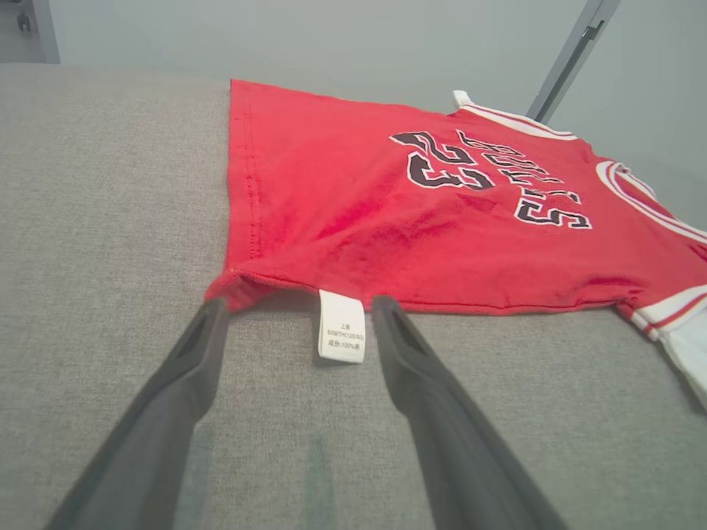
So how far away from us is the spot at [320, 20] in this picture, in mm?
Depth: 631mm.
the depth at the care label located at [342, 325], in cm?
About 16.7cm.
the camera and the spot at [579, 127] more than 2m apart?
no
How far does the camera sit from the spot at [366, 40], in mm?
668mm or so.
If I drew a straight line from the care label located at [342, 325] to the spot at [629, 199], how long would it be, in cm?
My estimate is 33.1cm.
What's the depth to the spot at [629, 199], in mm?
Depth: 359mm.
